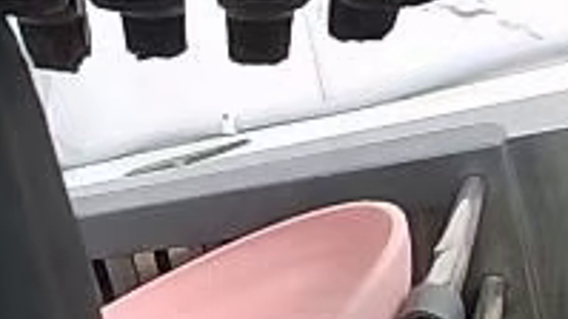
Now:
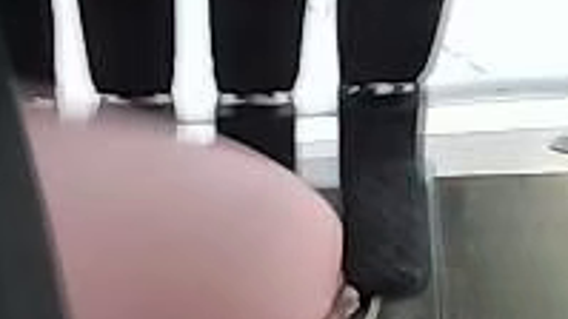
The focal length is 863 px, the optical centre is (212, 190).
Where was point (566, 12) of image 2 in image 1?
out of view
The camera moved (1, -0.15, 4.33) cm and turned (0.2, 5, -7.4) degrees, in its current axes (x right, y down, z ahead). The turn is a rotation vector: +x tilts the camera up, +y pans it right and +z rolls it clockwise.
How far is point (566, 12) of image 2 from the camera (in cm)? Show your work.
Match in image 1: out of view, so can't triangulate
Depth by eye ≈ 32.3 cm
